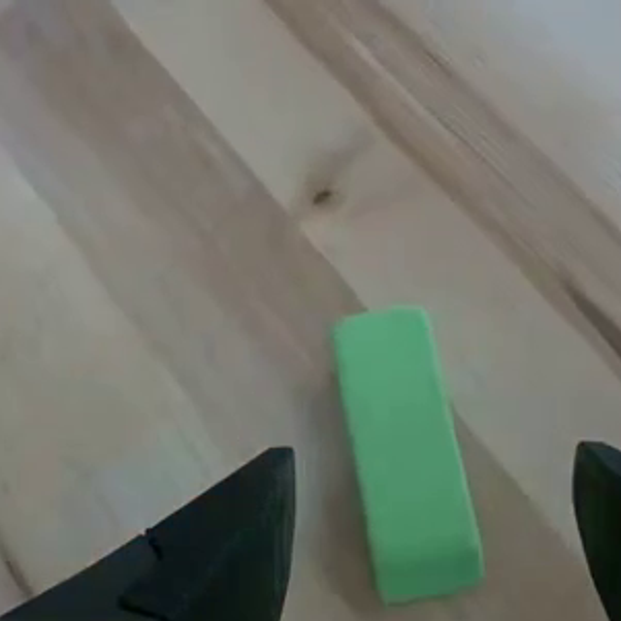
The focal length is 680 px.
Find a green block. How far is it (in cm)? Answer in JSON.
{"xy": [405, 454], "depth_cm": 14.0}
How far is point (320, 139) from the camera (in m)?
0.17
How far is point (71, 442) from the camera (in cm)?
14.9
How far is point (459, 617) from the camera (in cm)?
13.9
